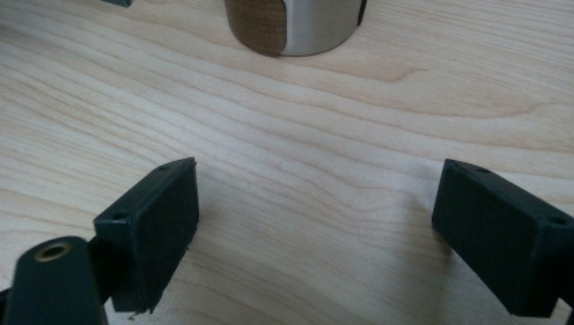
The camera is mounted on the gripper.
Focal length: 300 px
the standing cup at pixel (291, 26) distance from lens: 12 cm
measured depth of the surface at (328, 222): 10 cm
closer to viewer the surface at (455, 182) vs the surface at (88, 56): the surface at (455, 182)
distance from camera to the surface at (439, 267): 9 cm
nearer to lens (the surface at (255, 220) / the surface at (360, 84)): the surface at (255, 220)
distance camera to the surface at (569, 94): 13 cm
